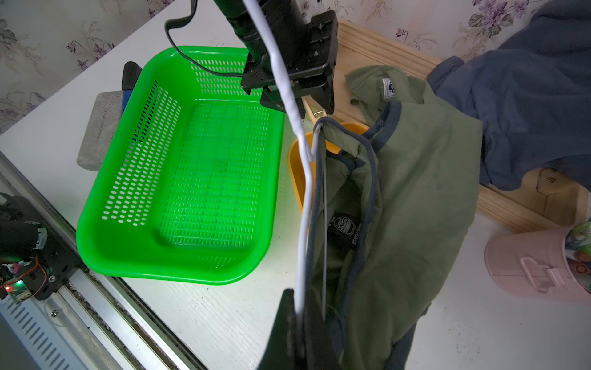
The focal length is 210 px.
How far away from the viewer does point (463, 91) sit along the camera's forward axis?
1.280 feet

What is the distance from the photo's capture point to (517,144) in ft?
1.143

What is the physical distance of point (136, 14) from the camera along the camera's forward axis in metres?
0.576

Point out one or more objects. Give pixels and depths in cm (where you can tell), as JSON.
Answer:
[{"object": "grey block", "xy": [98, 128], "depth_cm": 40.8}, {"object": "white wire hanger", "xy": [309, 192]}]

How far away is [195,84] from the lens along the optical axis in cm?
43.7

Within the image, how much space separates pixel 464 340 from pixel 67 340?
60.8 centimetres

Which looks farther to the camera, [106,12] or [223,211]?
[106,12]

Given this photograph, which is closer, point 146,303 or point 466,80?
point 146,303

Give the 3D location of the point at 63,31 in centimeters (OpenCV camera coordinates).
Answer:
(-54.8, -33.3, 48.5)

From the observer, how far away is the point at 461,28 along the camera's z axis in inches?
17.53

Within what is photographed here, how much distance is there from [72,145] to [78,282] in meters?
0.266

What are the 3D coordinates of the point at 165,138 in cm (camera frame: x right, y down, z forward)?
(-25.7, -8.2, 40.4)

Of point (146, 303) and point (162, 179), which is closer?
point (146, 303)

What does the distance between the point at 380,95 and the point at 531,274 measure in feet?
1.184

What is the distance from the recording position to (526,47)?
1.167 feet

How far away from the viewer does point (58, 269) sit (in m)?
0.344

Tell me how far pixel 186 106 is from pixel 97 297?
1.172 ft

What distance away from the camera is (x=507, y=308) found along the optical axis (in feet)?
1.081
